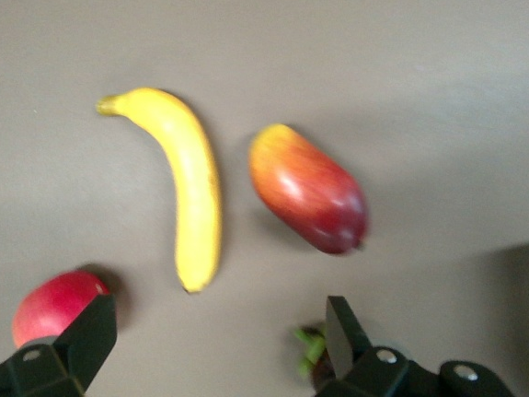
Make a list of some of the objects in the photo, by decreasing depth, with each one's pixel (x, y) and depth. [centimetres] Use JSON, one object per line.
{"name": "yellow banana", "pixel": [186, 145], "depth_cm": 29.1}
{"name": "red apple", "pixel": [47, 310], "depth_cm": 27.9}
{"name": "red apple", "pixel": [296, 180], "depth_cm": 27.0}

